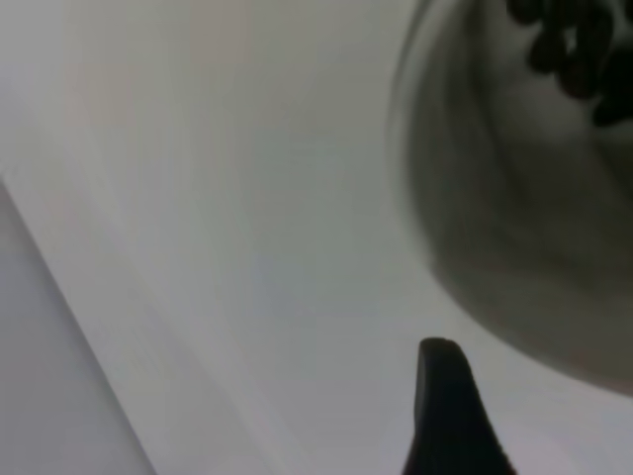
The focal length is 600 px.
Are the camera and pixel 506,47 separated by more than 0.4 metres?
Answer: nope
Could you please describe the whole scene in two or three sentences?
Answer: The photo is a blurry close-up looking down at a pale, smooth surface with a diagonal edge on the left. At the upper right, a greyish rounded container, partly out of frame, holds several small dark pieces. A dark, rounded finger, probably the gripper's, reaches in from the bottom edge.
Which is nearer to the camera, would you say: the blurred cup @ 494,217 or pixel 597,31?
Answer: pixel 597,31
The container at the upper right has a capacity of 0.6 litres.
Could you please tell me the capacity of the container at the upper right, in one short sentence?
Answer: The container's capacity is 0.6 litres.
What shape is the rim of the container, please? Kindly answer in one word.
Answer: Round
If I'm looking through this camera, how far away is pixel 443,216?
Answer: 0.190 metres
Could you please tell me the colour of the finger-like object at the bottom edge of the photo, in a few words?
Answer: Black or very dark
